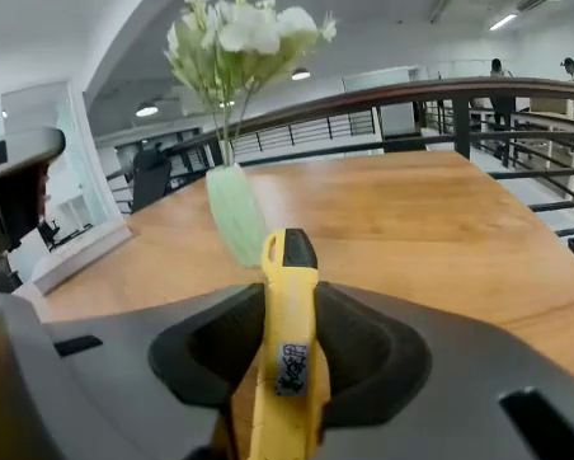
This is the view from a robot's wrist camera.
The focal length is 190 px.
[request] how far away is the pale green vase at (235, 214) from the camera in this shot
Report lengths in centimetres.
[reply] 21.4 centimetres
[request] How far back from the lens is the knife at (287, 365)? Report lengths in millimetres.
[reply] 97 millimetres
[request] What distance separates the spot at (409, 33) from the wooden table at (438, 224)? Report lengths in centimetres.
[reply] 513.0 centimetres
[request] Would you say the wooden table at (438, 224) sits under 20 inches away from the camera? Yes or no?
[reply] yes
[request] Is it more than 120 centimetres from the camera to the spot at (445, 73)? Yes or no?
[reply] yes
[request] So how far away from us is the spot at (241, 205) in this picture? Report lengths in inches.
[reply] 8.3 inches
